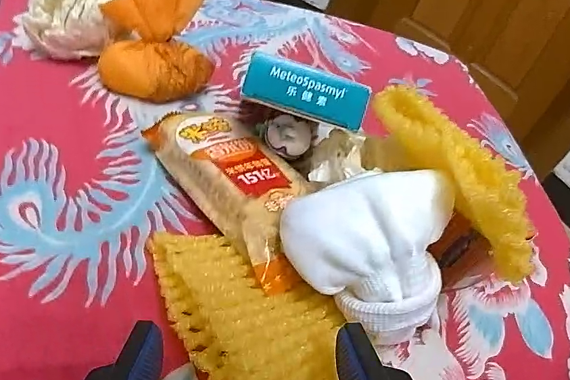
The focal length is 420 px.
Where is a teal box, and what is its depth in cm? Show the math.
Location: (307, 90)
Opposite edges: (245, 73), (366, 110)
Span in the image = √((366 - 245)² + (110 - 73)²) = 127 px
Real span ≈ 5.0 cm
Distance from the camera = focal length × real span / span in the image = 420 × 5.0 / 127 = 16.5 cm
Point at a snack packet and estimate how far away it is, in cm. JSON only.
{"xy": [236, 180], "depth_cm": 16.5}
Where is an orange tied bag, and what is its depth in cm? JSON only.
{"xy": [158, 59], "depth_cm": 20.8}
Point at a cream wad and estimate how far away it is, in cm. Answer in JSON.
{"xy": [74, 11], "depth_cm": 19.4}
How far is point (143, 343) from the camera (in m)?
0.10
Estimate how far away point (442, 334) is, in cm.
18.1
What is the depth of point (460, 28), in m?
1.28
